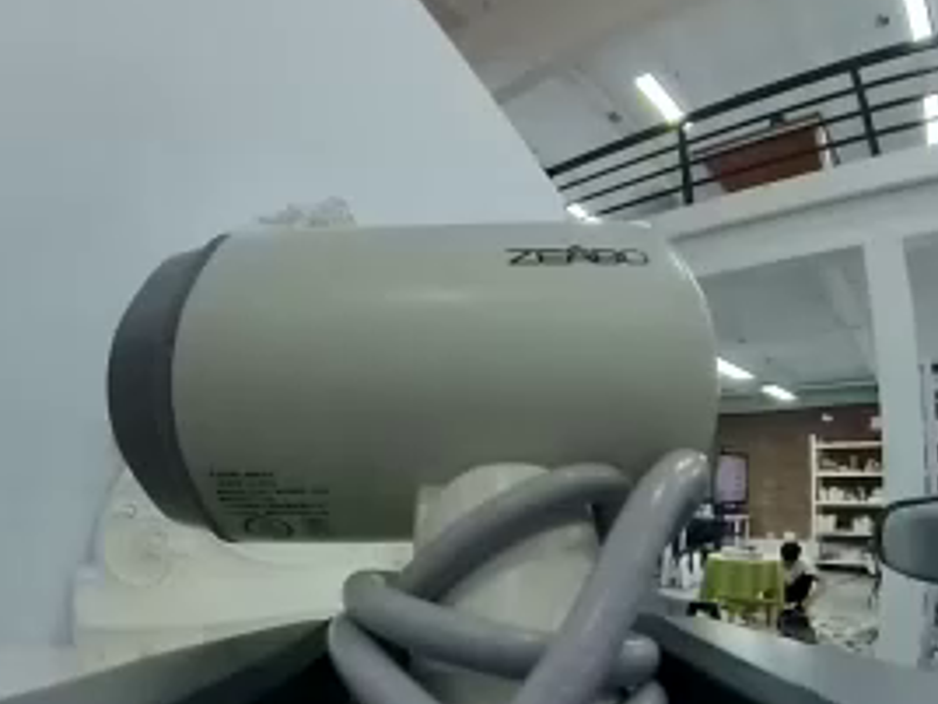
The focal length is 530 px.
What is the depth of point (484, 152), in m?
1.493
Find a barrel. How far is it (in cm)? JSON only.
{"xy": [407, 383], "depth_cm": 9.7}
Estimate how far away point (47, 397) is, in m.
0.674
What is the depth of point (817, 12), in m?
3.844
